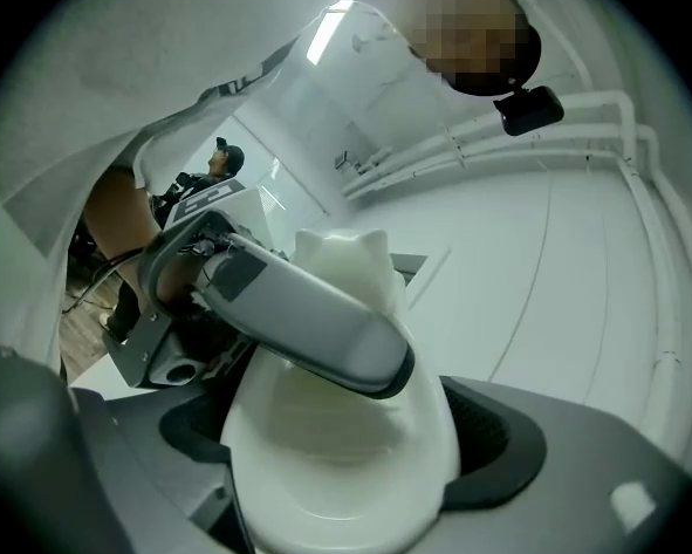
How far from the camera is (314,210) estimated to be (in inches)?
105.25

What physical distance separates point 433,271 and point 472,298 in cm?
26.7

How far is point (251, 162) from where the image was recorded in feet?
7.23

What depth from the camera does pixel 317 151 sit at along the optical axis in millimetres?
2429

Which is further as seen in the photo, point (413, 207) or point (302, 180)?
point (302, 180)

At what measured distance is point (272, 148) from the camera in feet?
7.29

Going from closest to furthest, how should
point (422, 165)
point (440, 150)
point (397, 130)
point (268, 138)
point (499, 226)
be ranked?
point (499, 226) → point (440, 150) → point (422, 165) → point (397, 130) → point (268, 138)

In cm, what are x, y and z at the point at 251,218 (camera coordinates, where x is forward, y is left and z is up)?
(11.4, 6.6, 4.2)

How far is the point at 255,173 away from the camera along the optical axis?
2.28m

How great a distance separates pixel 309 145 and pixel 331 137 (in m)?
0.37

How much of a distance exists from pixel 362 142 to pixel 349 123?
1.114 feet

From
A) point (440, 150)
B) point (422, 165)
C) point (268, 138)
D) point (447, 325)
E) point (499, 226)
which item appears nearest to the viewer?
point (447, 325)

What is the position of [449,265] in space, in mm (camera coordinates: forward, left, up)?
(843, -528, 64)

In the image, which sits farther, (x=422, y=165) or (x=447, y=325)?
(x=422, y=165)

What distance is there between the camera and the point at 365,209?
2.61 meters

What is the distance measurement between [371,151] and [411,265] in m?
2.11

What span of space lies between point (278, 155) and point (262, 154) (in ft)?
0.76

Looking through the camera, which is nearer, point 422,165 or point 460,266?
point 460,266

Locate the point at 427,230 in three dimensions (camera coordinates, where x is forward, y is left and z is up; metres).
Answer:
(1.173, -0.573, 0.332)

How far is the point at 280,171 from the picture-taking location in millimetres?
2381

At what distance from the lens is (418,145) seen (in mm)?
1370

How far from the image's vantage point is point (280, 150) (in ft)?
7.44

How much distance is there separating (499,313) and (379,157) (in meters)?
2.21
